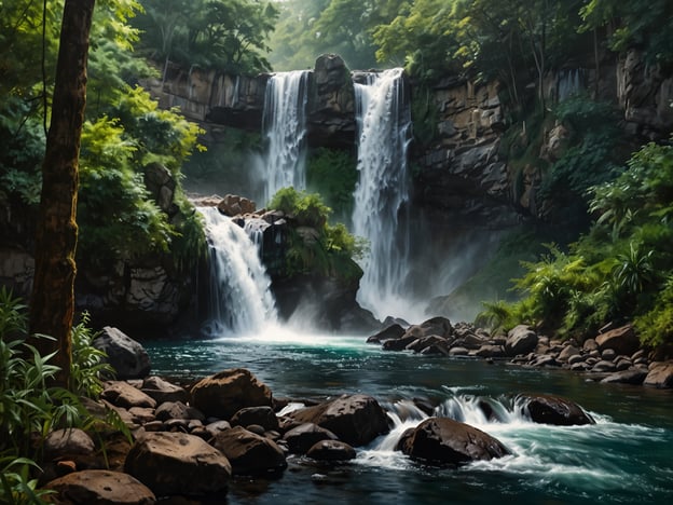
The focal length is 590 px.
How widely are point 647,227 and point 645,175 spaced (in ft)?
10.3

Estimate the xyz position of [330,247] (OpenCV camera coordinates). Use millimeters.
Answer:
(-266, -217, 26453)

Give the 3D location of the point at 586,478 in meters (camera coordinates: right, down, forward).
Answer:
(2.60, 2.35, 6.14)

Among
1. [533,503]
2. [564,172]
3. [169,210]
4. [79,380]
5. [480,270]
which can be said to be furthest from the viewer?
[480,270]

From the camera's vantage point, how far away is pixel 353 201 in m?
34.2

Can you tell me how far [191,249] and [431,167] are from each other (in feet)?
54.0

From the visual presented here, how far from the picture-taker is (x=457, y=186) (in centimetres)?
3278

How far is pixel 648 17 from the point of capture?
2128cm

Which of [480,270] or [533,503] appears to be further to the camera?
[480,270]

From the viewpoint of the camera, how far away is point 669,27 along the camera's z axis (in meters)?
20.6

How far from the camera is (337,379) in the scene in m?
11.5

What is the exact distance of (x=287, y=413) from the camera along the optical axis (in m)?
7.82

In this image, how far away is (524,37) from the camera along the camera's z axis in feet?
95.8

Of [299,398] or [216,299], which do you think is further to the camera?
[216,299]

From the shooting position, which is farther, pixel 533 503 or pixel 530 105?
pixel 530 105

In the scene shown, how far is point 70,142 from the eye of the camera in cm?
559

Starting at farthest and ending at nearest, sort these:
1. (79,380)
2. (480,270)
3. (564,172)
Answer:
(480,270) → (564,172) → (79,380)

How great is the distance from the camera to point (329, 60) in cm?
3375

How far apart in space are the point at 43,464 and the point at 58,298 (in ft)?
4.84

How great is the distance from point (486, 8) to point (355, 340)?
55.3 ft

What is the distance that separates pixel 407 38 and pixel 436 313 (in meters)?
15.7

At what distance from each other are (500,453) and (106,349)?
6323 millimetres

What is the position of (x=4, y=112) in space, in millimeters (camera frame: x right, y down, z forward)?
(-8282, -3488, 14742)
